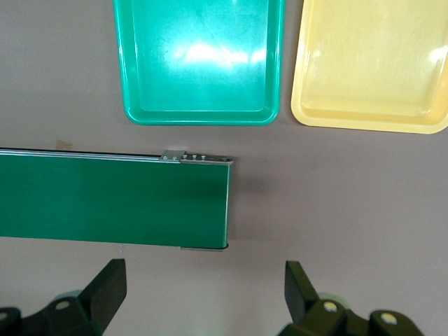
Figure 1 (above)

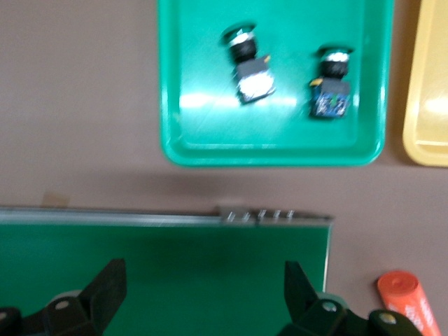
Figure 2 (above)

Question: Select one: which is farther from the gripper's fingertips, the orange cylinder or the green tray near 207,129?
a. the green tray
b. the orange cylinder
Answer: b.

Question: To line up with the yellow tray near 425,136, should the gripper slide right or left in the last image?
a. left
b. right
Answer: b.

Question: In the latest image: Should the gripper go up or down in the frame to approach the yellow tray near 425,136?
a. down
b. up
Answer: b.

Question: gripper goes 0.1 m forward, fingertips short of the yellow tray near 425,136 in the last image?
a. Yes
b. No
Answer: a.

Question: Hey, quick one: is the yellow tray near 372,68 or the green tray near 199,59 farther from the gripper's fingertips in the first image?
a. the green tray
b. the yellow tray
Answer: b.

